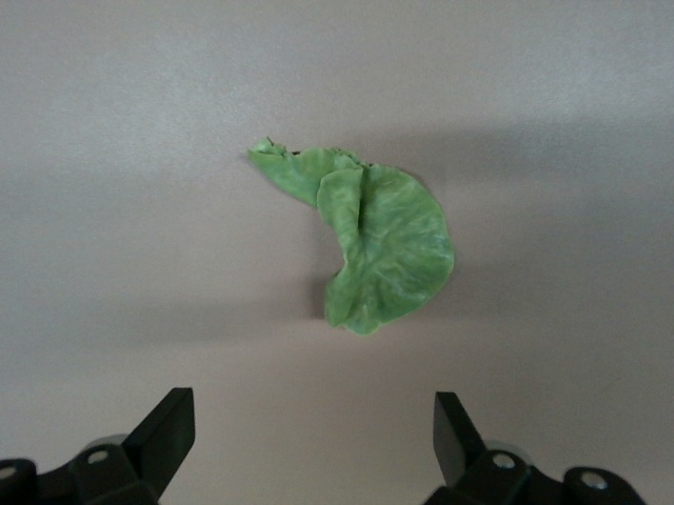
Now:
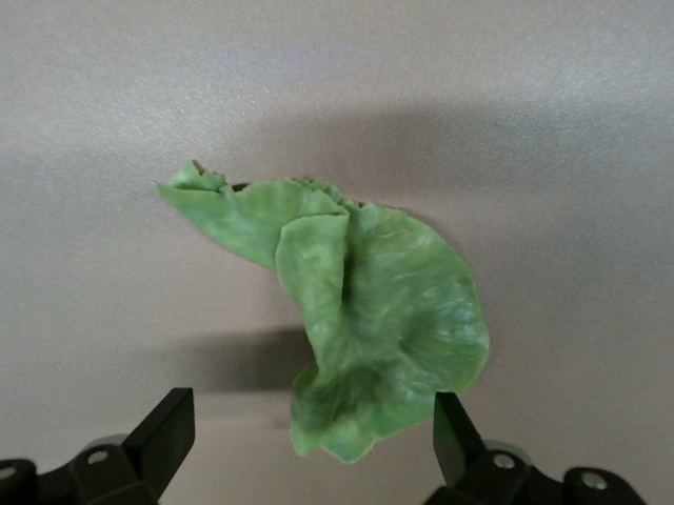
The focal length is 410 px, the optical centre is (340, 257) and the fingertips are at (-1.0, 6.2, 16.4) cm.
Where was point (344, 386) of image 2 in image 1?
[359, 282]
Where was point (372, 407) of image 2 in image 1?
[377, 301]
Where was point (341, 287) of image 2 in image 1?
[358, 215]
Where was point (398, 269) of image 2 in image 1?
[393, 204]
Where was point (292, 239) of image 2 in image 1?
[328, 184]
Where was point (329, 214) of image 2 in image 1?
[350, 168]
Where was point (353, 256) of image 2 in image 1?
[365, 197]
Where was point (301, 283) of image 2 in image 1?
[333, 210]
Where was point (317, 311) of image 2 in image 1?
[343, 226]
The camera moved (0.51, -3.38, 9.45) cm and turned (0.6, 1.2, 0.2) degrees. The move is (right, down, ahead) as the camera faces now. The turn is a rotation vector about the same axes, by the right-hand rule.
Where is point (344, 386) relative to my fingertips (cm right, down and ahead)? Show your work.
Match in image 1: (359, 282)
Lens distortion: small
With the camera's turn undone = (359, 282) rotated by (-0.6, -1.2, -0.2) degrees = (351, 286)
Disparity in y = 286 − 386 = -100 px
Pixels from centre = 286 − 257 = 29 px
Depth = (focal length × move down − pixels from centre × move ahead) ÷ disparity = (410 × (-3.38) − 29 × 9.45) ÷ (-100) = (-1385.8 − 274.05) ÷ (-100) = -1659.85 ÷ (-100) = 16.6 cm
Right of the camera = (x − centre x) × depth ÷ focal length = (344 − 340) × 16.6 ÷ 410 = 0.2 cm
Down from the camera = (y − centre y) × depth ÷ focal length = (386 − 257) × 16.6 ÷ 410 = 5.2 cm
From the fingertips = (right, down, depth) − fingertips = (0.2, 5.2, 16.6) − (-1.0, 6.2, 16.4) = (1.2, -1.0, 0.2) cm
Would closing now pinch that exact spot? yes
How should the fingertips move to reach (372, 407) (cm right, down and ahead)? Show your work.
Match in image 1: (377, 301)
Lens distortion: small
With the camera's turn undone = (377, 301) rotated by (-0.6, -1.2, -0.2) degrees = (369, 305)
Disparity in y = 305 − 407 = -102 px
Pixels from centre = 305 − 257 = 48 px
Depth = (focal length × move down − pixels from centre × move ahead) ÷ disparity = (410 × (-3.38) − 48 × 9.45) ÷ (-102) = (-1385.8 − 453.6) ÷ (-102) = -1839.4 ÷ (-102) = 18.0 cm
Right of the camera = (x − centre x) × depth ÷ focal length = (372 − 340) × 18.0 ÷ 410 = 1.4 cm
Down from the camera = (y − centre y) × depth ÷ focal length = (407 − 257) × 18.0 ÷ 410 = 6.6 cm
From the fingertips = (right, down, depth) − fingertips = (1.4, 6.6, 18.0) − (-1.0, 6.2, 16.4) = (2.4, 0.4, 1.6) cm
Would closing now pinch that exact spot? no
